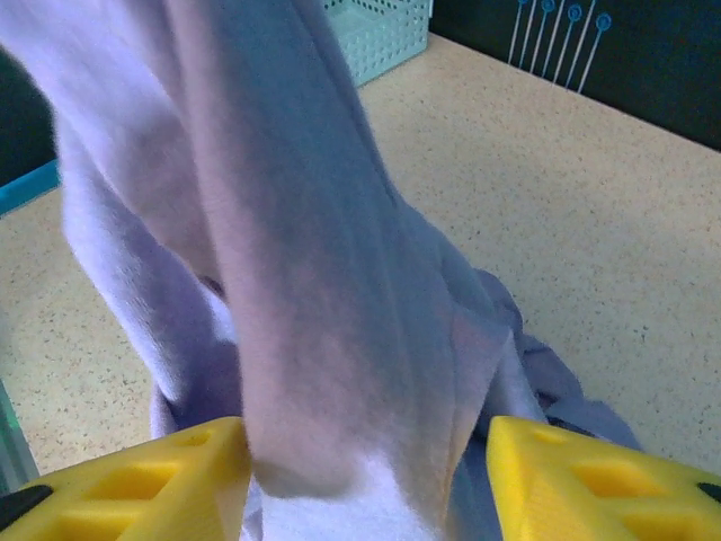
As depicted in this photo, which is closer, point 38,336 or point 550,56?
point 38,336

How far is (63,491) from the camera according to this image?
0.06 metres

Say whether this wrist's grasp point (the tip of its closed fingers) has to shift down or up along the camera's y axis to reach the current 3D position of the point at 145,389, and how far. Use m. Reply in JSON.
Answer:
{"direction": "down", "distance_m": 0.066}

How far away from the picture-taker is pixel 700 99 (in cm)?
46.9

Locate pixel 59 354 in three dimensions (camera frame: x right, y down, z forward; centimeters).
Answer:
(-28.8, 7.6, 41.5)

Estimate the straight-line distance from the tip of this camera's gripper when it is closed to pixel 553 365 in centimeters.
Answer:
30.0

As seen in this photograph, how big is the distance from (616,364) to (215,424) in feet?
1.19

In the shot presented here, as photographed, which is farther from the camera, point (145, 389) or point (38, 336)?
point (38, 336)

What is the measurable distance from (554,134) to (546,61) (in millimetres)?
124

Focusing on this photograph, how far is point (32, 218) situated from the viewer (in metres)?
0.53

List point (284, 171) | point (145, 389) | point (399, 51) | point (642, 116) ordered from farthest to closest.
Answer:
1. point (399, 51)
2. point (642, 116)
3. point (145, 389)
4. point (284, 171)

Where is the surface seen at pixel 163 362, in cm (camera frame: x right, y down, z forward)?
(-4.6, 2.0, 10.1)

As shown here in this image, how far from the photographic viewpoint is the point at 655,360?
35.8 centimetres

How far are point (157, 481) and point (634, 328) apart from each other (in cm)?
40.4

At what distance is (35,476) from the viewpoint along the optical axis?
353 mm

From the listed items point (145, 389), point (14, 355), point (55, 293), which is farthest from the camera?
point (55, 293)

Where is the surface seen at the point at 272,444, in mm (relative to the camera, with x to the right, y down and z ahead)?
(-17, 31, 81)

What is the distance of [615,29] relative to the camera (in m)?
0.49

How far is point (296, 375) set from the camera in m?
0.08

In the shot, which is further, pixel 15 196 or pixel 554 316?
pixel 15 196

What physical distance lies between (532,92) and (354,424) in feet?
1.97

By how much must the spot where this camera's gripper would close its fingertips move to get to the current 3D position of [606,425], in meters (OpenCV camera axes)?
(0.163, 0.066, 0.201)

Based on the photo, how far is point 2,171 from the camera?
1.903 feet

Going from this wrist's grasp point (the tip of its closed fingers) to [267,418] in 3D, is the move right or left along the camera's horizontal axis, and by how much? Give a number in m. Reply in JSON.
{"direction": "left", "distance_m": 0.018}

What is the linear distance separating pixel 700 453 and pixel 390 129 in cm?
44.7

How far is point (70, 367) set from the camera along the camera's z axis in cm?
40.6

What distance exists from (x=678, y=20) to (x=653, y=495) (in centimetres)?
55.5
